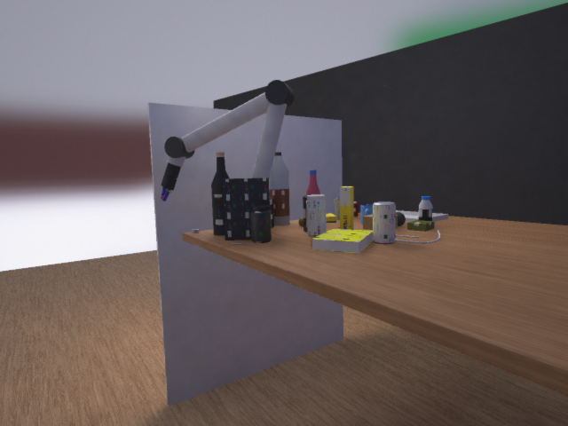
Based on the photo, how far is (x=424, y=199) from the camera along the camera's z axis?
53.13 inches

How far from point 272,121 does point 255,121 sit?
2.100 feet

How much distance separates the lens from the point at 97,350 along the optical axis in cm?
232.7

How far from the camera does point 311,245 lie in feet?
3.287

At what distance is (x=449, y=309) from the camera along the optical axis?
54.3 centimetres

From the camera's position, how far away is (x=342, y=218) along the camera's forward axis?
1.242m

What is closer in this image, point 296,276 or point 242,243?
point 296,276

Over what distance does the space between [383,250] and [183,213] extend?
1.064m

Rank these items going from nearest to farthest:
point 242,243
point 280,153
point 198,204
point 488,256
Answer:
point 488,256
point 242,243
point 280,153
point 198,204

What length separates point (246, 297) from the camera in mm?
1939

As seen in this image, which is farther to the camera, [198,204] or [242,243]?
[198,204]

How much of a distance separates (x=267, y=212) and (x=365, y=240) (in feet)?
1.025

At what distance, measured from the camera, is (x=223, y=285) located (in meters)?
1.854

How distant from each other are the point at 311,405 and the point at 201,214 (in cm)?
107.6

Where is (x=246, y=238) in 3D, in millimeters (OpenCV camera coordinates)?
(-126, 85, 1183)

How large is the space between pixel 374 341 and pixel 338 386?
0.586 metres

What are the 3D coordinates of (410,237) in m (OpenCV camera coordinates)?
(0.412, 0.079, 1.152)

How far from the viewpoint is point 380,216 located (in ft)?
3.429

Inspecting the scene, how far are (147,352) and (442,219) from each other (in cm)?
193.6

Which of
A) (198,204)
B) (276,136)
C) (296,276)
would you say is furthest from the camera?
(198,204)

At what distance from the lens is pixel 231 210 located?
3.849 feet

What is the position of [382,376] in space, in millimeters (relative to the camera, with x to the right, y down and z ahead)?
(538, 898, 1939)

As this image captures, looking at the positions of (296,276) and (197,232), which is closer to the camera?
(296,276)
